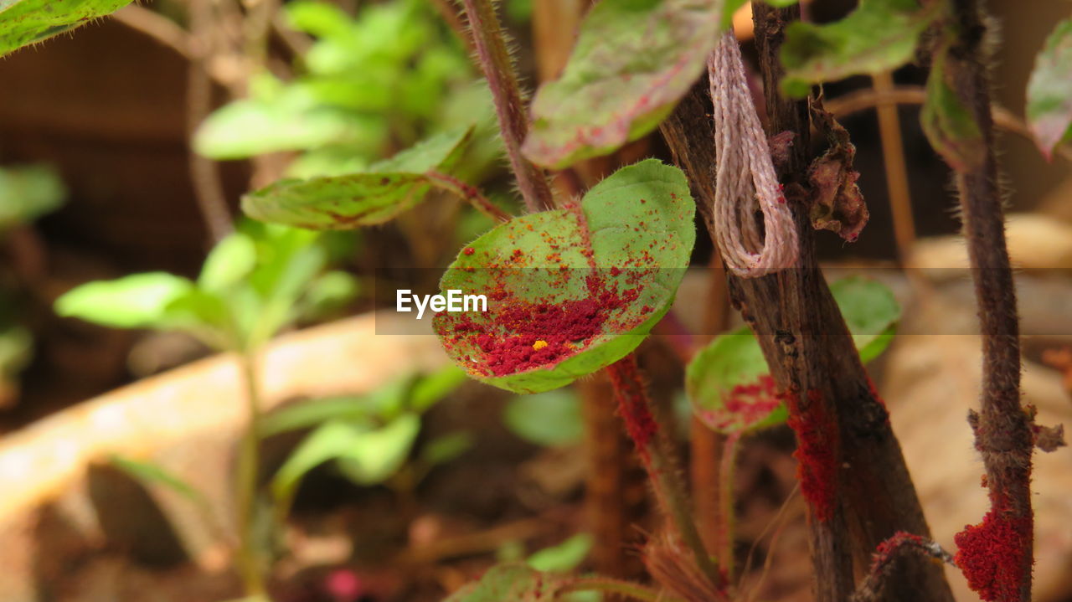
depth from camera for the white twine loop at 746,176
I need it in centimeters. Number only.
14.9
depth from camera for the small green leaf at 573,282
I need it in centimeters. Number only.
15.4
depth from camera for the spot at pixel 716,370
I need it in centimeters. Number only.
19.8
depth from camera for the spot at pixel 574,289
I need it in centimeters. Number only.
15.4
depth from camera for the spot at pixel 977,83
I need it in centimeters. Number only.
13.5
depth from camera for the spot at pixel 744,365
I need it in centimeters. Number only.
19.6
